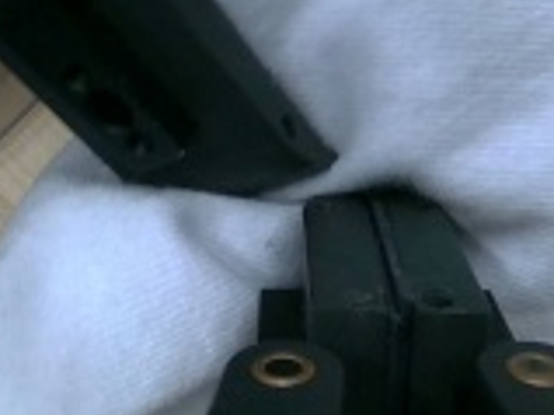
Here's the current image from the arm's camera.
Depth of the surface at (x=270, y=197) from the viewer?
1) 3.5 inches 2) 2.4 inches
1
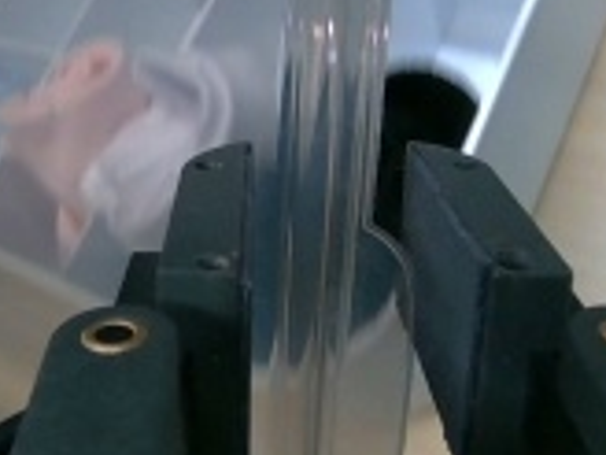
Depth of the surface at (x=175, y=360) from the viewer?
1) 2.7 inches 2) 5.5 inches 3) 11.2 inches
1
